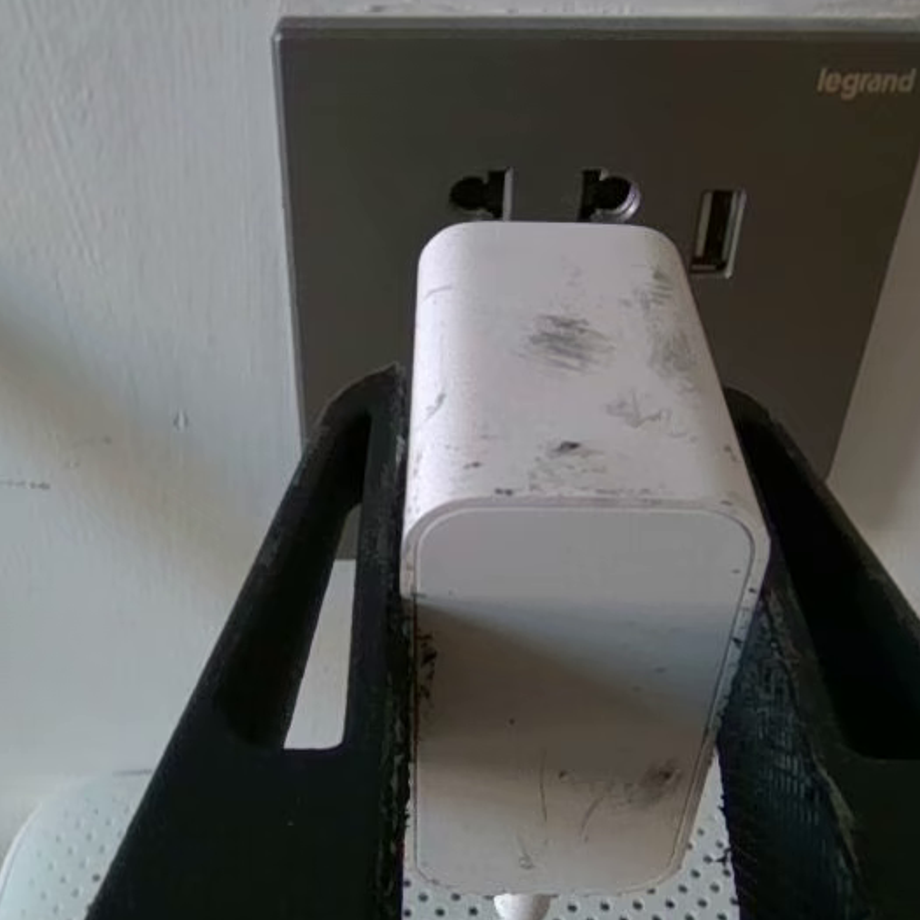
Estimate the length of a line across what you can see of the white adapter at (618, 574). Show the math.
True span ≈ 3.0 cm
Edge pixels: (402, 567), (761, 579)
Apparent span = √((761 - 402)² + (579 - 567)²) = 359 px
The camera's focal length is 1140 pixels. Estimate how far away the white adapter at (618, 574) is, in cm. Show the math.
Distance from the camera = focal length · true span / apparent span = 1140 · 3.0 / 359 = 9.5 cm
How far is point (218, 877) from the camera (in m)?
0.072
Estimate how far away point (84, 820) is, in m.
0.224
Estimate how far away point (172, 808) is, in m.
0.076
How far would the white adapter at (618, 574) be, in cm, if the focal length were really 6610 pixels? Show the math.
Distance from the camera = focal length · true span / apparent span = 6610 · 3.0 / 359 = 55.2 cm
